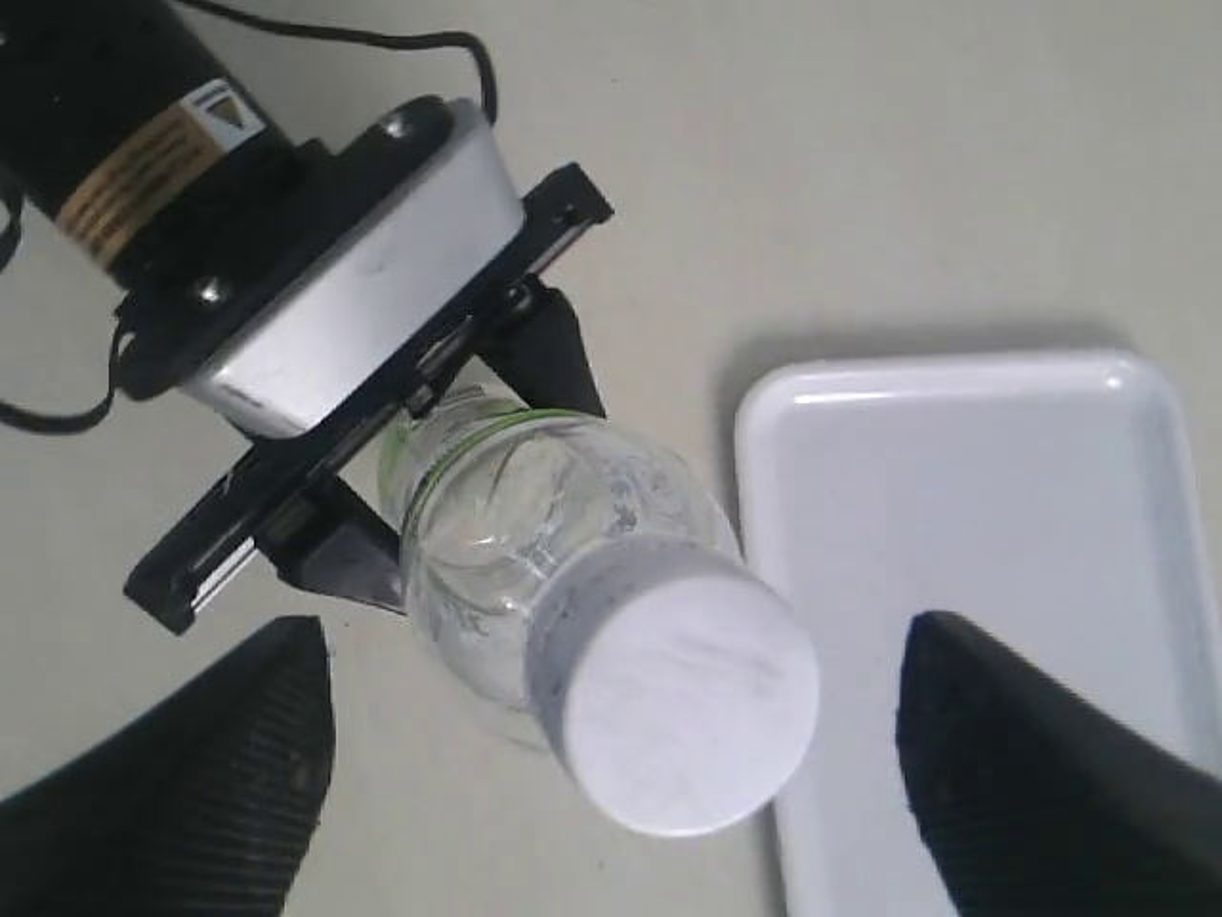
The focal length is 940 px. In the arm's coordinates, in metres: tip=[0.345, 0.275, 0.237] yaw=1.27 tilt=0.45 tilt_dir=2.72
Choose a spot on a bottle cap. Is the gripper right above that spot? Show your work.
Bottle cap: at (669, 694)
Spot straight below the gripper: (616, 678)
Error right in the image ≈ 0.007 m
Error up in the image ≈ -0.002 m
Image right, in the arm's axes = (cos(yaw), sin(yaw)) = (cos(1.27), sin(1.27)) = (0.296, 0.955)
Image up, in the arm's axes = (-sin(yaw), cos(yaw)) = (-0.955, 0.296)
Move = error right × image right + error up × image up = 0.007 × (0.296, 0.955) + (-0.002) × (-0.955, 0.296) = (0.004, 0.006) m
Target = tip + move = (0.345, 0.275) + (0.004, 0.006) = (0.349, 0.281) m
Length of the move = √(0.004² + 0.006²) = 0.007 m
Lined up (within 0.02 m)? 0.007 < 0.02, so yes
